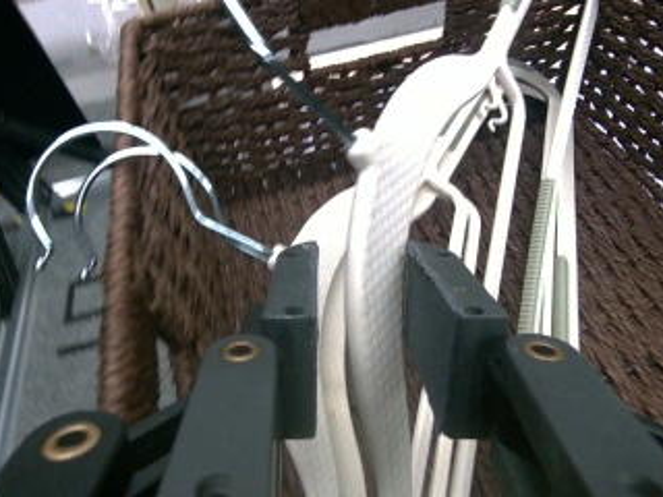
Ranking the point at <315, 133> and the point at <125, 50> by depth, the farther comes out as the point at <315, 133>.
The direct distance between the point at <125, 50> and the point at <206, 464> works out to 8.1 inches.
Measured from the camera, the farther of the point at <206, 464> and the point at <135, 232> is the point at <135, 232>.
Measured from the camera, the point at <465, 408> is 3.1 inches away.
Comparing the point at <655, 315> and the point at <608, 158>, the more distant object is the point at <608, 158>.
